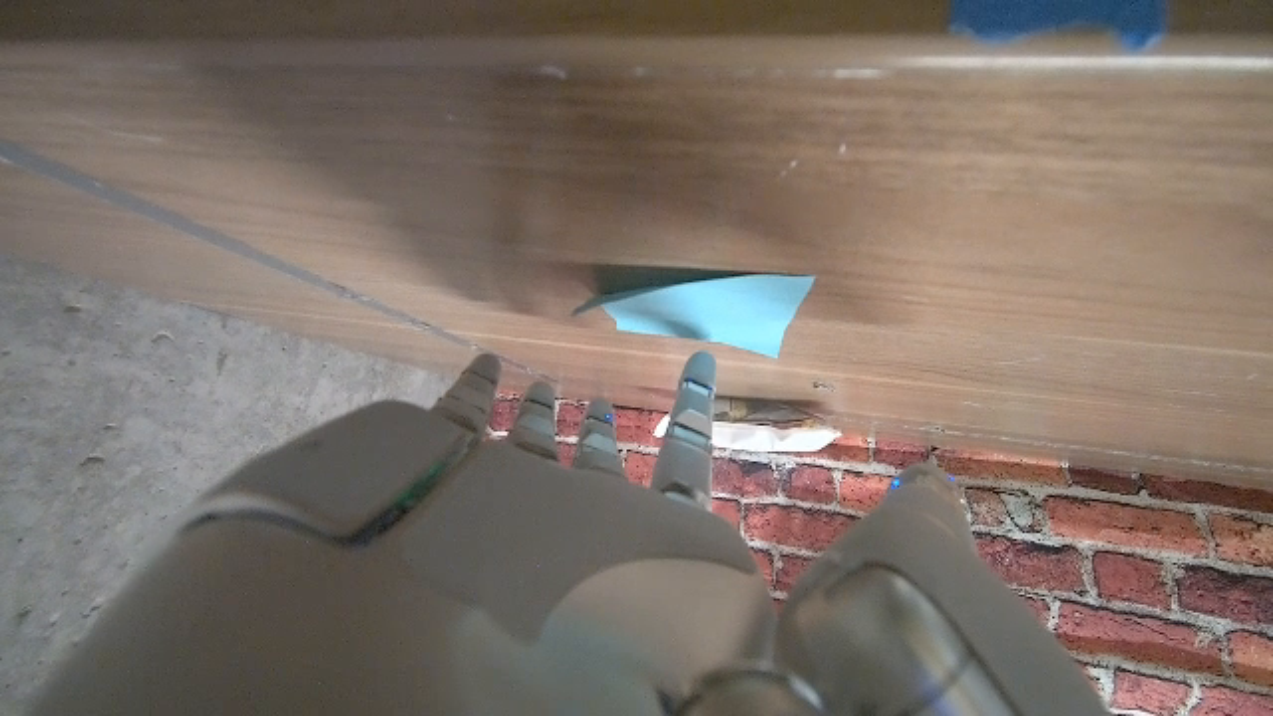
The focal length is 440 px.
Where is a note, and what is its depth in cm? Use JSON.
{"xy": [711, 309], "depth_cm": 15.8}
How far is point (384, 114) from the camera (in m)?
0.082
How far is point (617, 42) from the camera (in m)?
0.061
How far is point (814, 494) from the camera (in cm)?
75.5
